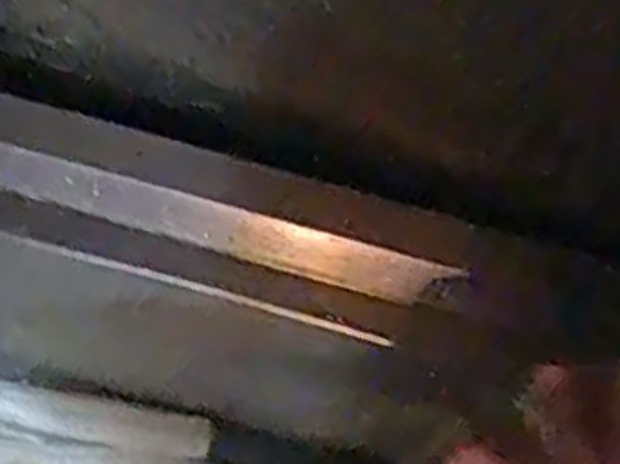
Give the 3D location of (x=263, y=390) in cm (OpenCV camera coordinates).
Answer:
(-2.9, 9.8, 64.5)

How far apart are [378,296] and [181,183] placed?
0.12 m

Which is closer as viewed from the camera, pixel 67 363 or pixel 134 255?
pixel 134 255

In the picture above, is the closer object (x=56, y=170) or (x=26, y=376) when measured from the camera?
(x=56, y=170)

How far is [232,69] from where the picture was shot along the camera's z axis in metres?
0.54

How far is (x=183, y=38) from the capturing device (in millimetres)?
529

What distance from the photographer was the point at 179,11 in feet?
1.69

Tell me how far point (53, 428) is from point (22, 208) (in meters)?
0.21

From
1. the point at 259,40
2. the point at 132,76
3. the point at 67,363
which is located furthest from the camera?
the point at 67,363

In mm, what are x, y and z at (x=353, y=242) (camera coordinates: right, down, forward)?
(22, 6, 542)

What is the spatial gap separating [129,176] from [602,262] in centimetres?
24.5

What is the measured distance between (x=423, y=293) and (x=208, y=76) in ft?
0.52

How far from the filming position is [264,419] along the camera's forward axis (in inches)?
26.62

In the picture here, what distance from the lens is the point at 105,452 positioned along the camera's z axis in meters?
0.70

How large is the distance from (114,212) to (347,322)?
0.13 metres

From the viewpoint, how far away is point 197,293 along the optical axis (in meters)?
0.55

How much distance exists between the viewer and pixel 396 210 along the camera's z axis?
1.837ft

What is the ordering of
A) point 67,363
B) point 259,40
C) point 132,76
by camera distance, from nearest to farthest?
point 259,40 < point 132,76 < point 67,363

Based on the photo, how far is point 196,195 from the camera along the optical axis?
542 millimetres

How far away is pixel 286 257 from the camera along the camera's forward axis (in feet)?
1.79

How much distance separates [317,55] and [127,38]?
0.10 meters

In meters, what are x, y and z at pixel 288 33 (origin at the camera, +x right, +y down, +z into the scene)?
(-0.010, -0.094, 0.503)

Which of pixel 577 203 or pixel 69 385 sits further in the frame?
pixel 69 385
